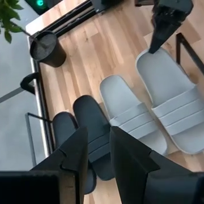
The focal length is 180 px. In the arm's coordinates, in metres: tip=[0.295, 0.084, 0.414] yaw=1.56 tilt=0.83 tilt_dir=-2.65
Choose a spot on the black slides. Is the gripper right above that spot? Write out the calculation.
Black slides: pixel (92, 127)
Spot straight below the gripper: (169, 162)
Offset right in the image ≈ -0.178 m
Offset up in the image ≈ 0.095 m
Image right, in the arm's axes = (cos(yaw), sin(yaw)) = (cos(1.56), sin(1.56)) = (0.011, 1.000)
Image up, in the arm's axes = (-sin(yaw), cos(yaw)) = (-1.000, 0.011)
Move = offset right × image right + offset up × image up = -0.178 × (0.011, 1.000) + 0.095 × (-1.000, 0.011) = (-0.097, -0.177) m
New position = tip + move = (0.295, 0.084) + (-0.097, -0.177) = (0.198, -0.093) m
Length of the move = √((-0.097)² + (-0.177)²) = 0.202 m
Lined up (within 0.02 m)? 0.202 ≥ 0.02, so no
